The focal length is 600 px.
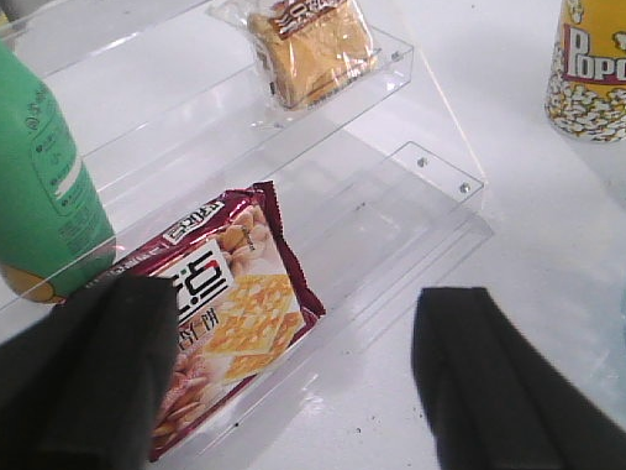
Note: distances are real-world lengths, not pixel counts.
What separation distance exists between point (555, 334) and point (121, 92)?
1.606 ft

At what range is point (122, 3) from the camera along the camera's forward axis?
0.350 meters

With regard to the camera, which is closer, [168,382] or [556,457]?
[556,457]

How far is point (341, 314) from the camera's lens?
0.453m

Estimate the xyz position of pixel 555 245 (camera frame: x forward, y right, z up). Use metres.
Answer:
(0.481, 0.189, -0.008)

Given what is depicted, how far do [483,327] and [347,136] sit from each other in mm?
493

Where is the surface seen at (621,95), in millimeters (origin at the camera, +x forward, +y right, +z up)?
(502, 256, 116)

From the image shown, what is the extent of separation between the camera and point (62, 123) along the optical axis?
295mm

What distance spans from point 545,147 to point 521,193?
0.209 feet

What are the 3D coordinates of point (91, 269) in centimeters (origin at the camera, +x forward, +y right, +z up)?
(33.7, -12.2, -1.9)

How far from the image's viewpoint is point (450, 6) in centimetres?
71.2

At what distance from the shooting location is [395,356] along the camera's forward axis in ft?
1.413

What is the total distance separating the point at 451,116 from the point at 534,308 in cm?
22.0

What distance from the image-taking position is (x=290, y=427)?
1.325 ft

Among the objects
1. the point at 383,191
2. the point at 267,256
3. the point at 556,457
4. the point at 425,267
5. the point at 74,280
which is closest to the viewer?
the point at 556,457

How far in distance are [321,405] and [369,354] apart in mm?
49

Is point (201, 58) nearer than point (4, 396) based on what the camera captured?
No

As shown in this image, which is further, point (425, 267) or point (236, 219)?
point (425, 267)

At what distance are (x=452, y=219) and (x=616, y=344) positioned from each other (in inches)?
5.82

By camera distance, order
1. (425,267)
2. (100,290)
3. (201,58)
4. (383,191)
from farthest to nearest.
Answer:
(201,58) → (383,191) → (425,267) → (100,290)

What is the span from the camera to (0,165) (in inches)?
10.75

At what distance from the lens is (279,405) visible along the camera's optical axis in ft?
1.356

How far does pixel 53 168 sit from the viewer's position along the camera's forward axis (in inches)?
11.55
